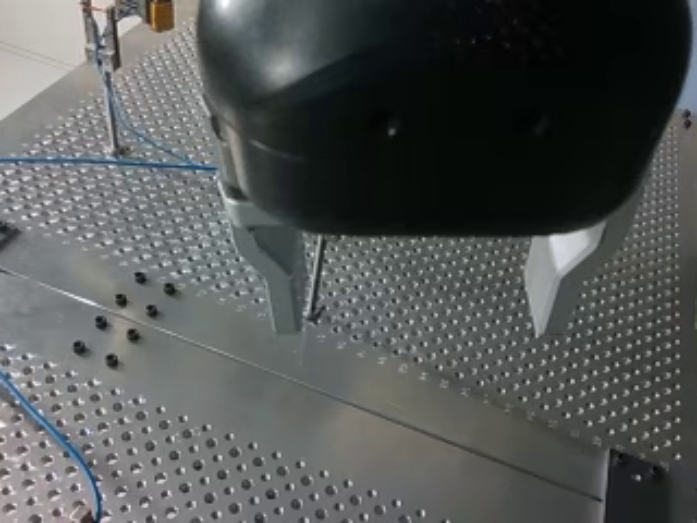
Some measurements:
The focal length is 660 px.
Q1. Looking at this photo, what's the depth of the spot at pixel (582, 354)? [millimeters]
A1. 639 mm

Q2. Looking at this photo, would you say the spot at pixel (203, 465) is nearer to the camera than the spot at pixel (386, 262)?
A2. Yes

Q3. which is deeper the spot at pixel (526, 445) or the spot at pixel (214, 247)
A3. The spot at pixel (214, 247)

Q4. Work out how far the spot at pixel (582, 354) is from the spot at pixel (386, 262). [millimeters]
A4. 214 mm

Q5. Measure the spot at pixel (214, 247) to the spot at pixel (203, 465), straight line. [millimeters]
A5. 237 mm

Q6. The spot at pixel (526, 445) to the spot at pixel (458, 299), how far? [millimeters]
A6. 165 mm

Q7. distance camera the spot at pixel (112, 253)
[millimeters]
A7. 642 mm

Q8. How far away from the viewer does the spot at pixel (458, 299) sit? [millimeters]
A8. 665 mm

